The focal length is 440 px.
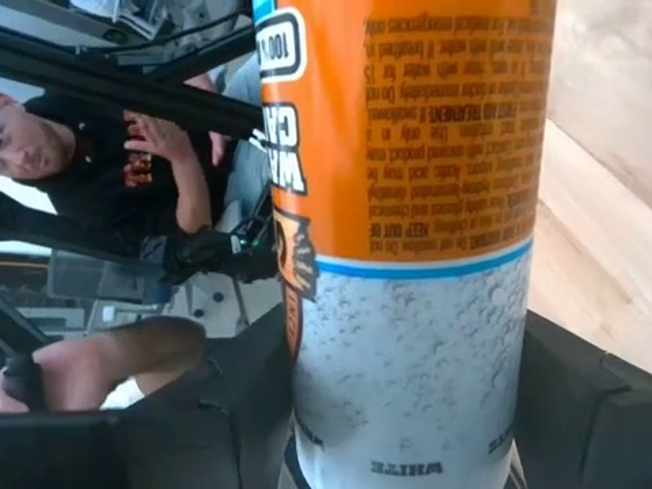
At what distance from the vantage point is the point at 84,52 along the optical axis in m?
0.419

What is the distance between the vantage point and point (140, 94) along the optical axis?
1.490 ft

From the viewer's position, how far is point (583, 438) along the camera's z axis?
0.204 feet

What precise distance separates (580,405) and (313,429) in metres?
0.046

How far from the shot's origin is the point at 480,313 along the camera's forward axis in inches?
2.71

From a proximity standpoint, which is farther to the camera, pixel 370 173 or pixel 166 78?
pixel 166 78

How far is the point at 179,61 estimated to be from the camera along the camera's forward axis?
0.452 m

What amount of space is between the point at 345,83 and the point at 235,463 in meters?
0.055

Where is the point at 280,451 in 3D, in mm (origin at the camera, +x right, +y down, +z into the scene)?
(-9, 40, 86)

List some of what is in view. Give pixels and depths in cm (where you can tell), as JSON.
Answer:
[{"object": "sealant tube", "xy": [410, 231], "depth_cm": 6.4}, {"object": "person", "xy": [120, 151]}]

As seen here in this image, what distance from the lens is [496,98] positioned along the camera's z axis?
61 millimetres

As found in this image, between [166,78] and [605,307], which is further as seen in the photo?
[166,78]

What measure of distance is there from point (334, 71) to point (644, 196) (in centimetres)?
29.5

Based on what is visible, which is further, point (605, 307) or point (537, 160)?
point (605, 307)

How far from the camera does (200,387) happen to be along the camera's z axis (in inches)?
2.55

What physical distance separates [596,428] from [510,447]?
0.095 ft

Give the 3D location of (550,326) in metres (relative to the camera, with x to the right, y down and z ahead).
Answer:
(0.044, 0.016, 0.084)

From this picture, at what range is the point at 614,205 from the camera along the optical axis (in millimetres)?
287
